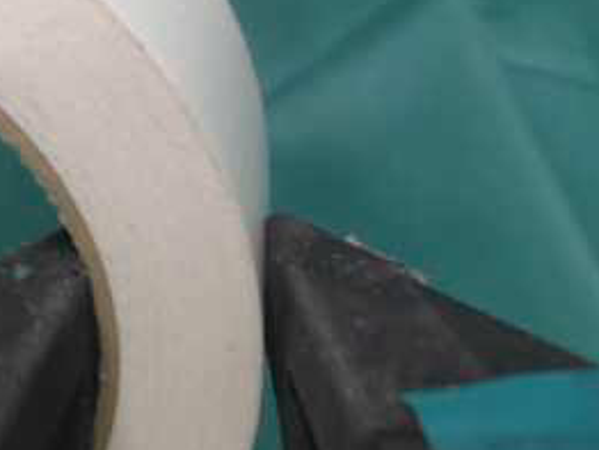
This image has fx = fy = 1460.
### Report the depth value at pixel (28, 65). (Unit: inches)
4.8 in.

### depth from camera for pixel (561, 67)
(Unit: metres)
0.397 m.

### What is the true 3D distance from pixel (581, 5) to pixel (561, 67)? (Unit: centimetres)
1.7 cm.

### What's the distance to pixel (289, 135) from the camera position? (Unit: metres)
0.453 m.

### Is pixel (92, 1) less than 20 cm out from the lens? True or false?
True.

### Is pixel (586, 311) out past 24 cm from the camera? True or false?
True.

